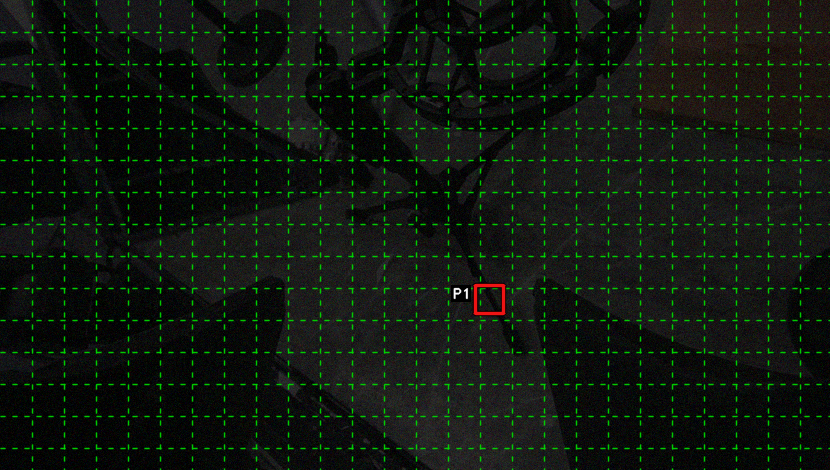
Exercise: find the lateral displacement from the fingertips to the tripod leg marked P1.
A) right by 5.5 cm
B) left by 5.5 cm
A
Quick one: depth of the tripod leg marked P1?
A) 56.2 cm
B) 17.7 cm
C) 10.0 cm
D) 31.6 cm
D
